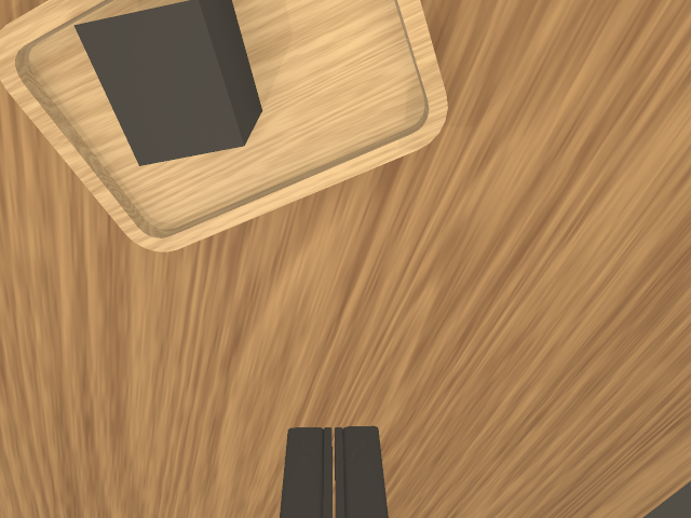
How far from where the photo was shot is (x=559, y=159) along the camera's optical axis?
195 mm

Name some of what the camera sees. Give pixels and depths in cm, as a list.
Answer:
- tray (306,136): 18.2 cm
- block (176,78): 12.5 cm

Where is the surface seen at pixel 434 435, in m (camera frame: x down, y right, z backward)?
(0.128, 0.064, -0.306)

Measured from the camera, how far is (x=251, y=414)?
286 mm

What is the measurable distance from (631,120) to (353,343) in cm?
17.8

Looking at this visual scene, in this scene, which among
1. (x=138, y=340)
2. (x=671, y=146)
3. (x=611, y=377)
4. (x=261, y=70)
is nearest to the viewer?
(x=261, y=70)

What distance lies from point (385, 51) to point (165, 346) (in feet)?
0.653

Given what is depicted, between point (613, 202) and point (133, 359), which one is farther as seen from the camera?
point (133, 359)

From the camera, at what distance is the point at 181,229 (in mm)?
198

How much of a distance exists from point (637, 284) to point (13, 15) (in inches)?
12.44

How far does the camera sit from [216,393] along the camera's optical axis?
0.273m

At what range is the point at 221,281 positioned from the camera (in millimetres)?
225

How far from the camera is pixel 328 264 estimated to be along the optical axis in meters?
0.222

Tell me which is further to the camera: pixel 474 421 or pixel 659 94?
pixel 474 421

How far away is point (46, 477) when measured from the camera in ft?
1.035

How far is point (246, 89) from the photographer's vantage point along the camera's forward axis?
0.154 metres

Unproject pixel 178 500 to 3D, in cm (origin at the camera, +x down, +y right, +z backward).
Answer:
(19.4, -13.4, -33.9)

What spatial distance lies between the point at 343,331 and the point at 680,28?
20.6 centimetres
